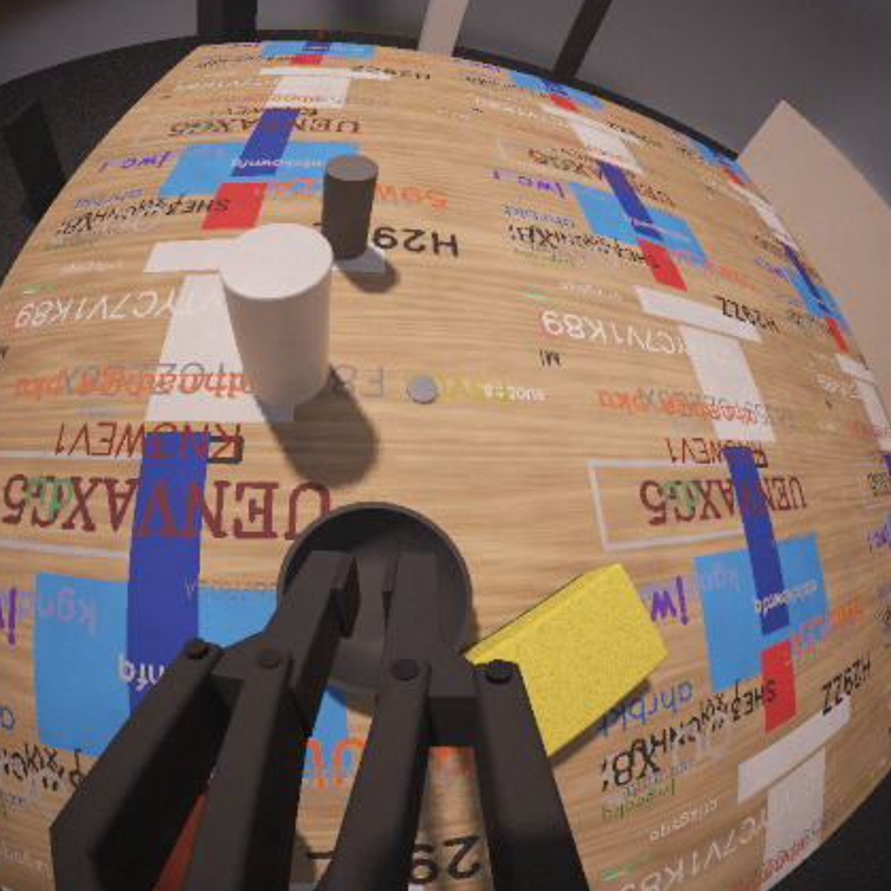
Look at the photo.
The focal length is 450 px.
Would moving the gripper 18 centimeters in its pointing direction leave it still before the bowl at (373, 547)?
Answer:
no
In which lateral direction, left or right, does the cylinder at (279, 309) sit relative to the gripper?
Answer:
left
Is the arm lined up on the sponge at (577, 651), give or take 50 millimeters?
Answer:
no
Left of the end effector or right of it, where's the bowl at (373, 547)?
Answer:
left
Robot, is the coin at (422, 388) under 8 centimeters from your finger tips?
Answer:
no
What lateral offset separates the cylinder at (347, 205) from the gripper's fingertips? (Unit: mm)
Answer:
43 millimeters to the left
